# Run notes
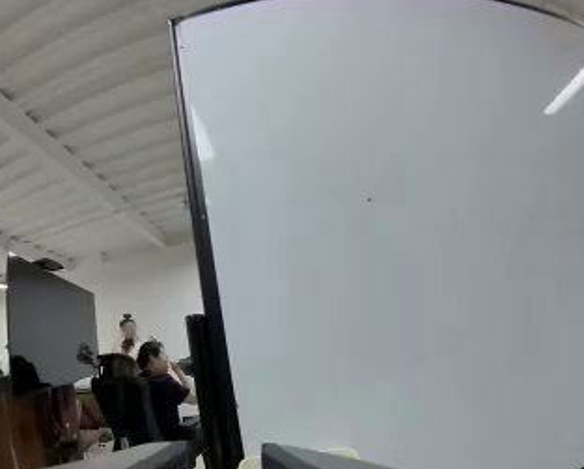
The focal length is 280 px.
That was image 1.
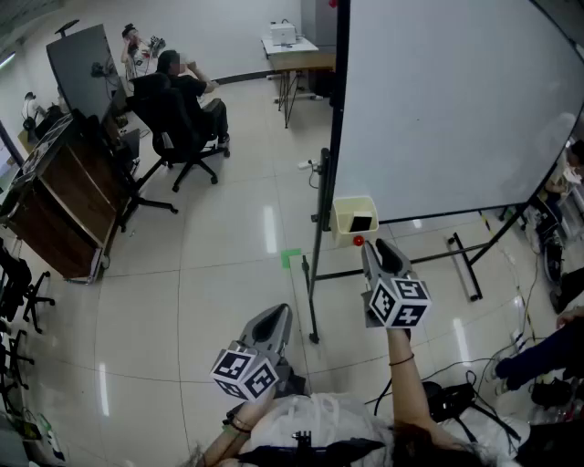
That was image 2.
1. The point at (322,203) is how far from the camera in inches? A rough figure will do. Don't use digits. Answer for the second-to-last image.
Thirteen inches
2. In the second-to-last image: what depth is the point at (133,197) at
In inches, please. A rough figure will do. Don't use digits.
One hundred sixteen inches
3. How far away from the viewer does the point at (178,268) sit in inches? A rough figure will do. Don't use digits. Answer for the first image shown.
One hundred forty-three inches
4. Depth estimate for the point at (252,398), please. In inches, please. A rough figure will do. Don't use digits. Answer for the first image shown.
Ten inches
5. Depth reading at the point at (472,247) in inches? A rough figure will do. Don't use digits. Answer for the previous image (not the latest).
Thirteen inches
